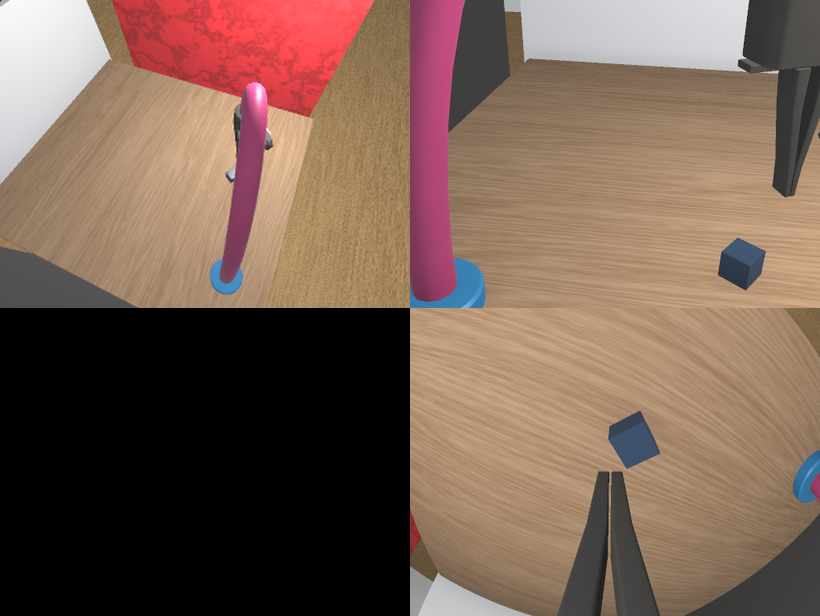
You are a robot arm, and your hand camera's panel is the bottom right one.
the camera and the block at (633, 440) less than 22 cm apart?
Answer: yes
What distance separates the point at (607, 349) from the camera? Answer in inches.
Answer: approx. 6.1 in
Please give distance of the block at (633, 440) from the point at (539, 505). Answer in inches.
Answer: approx. 6.2 in
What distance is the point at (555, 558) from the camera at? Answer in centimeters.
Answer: approx. 30.7 cm
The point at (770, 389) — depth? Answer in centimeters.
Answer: approx. 16.3 cm
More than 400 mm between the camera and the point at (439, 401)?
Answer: no
